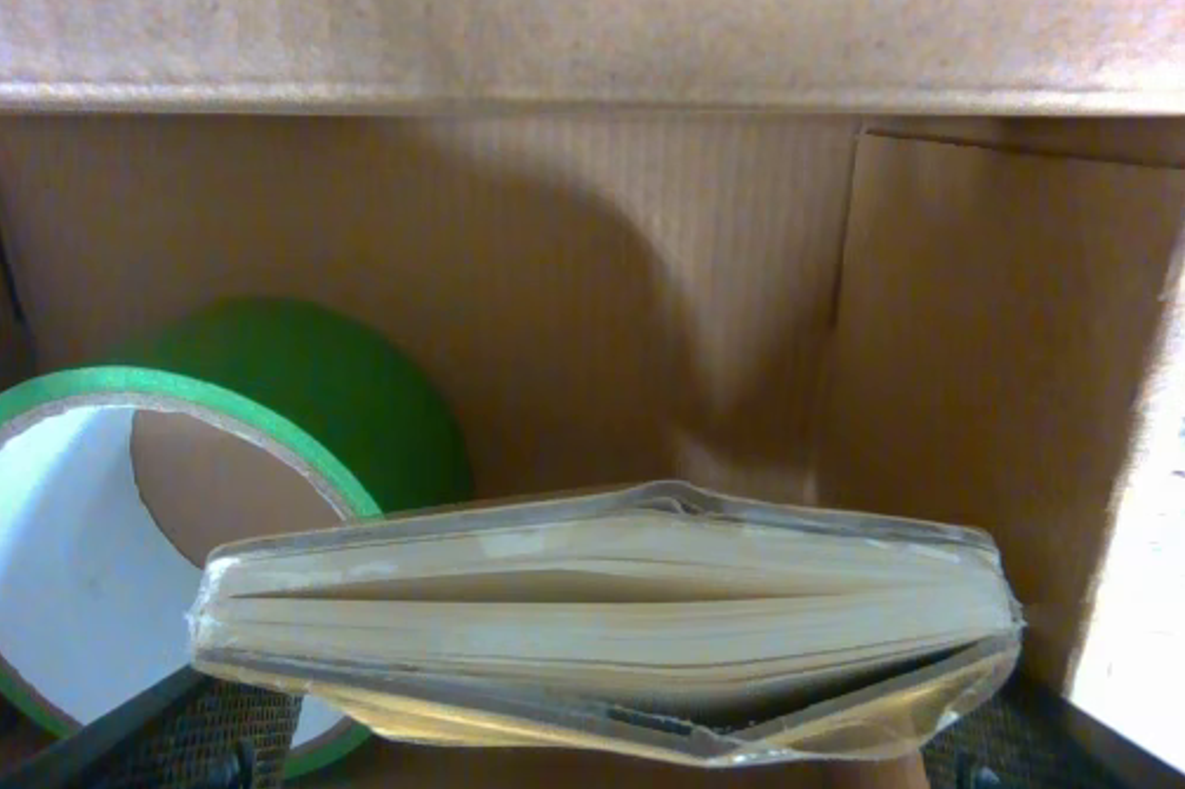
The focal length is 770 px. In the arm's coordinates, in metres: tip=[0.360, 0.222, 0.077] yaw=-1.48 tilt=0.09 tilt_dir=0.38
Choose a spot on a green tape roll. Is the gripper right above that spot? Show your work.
Green tape roll: pixel (281, 418)
Spot straight below the gripper: (619, 407)
Gap right in the picture: about -0.055 m
Gap up in the picture: about 0.017 m
Picture right, in the arm's axes = (cos(yaw), sin(yaw)) = (cos(-1.48), sin(-1.48)) = (0.091, -0.996)
Picture up, in the arm's axes = (-sin(yaw), cos(yaw)) = (0.996, 0.091)
Move = gap right * picture right + gap up * picture up = -0.055 * (0.091, -0.996) + 0.017 * (0.996, 0.091) = (0.012, 0.056) m
New position = tip + move = (0.360, 0.222) + (0.012, 0.056) = (0.372, 0.278) m
Length of the move = sqrt(0.012^2 + 0.056^2) = 0.057 m
Lined up (within 0.02 m)? 0.057 >= 0.02, so no
